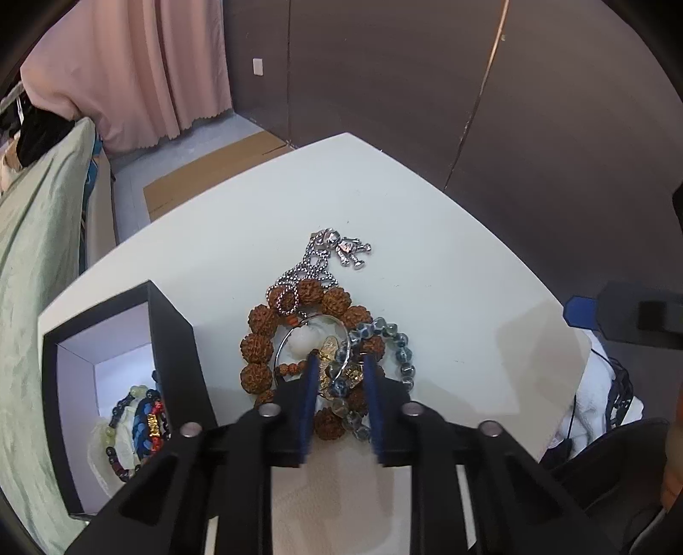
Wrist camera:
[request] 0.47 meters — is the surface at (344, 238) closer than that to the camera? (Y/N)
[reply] Y
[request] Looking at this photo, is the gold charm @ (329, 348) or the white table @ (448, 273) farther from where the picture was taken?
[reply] The white table
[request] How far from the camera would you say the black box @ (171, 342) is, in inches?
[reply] About 4.4 inches
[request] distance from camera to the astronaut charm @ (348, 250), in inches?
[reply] About 7.5 inches
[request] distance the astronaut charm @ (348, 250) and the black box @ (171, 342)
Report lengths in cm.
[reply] About 13.3 centimeters
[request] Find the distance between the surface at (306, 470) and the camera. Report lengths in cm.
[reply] About 12.0 centimeters
